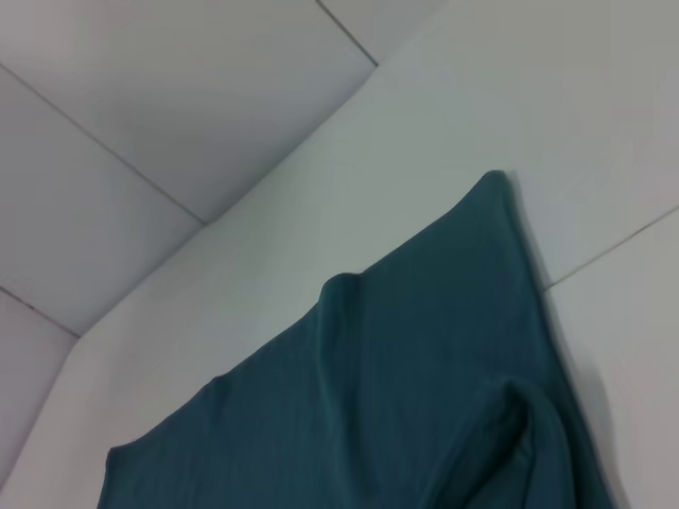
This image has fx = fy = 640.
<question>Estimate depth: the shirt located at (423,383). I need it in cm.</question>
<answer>Estimated at 41.3 cm.</answer>
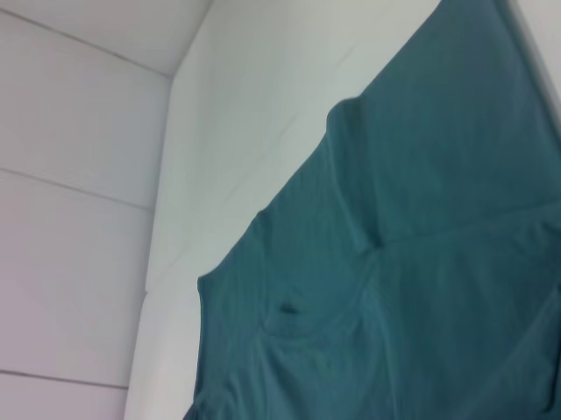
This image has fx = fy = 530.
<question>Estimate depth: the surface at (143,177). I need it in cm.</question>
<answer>Estimated at 123.3 cm.</answer>
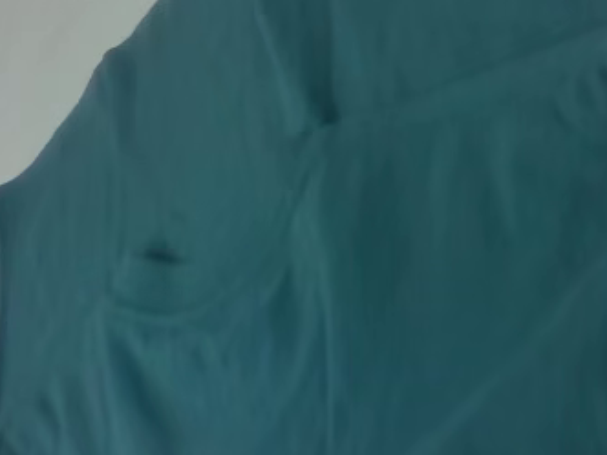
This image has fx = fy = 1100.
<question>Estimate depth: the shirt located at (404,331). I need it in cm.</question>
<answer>Estimated at 34.5 cm.</answer>
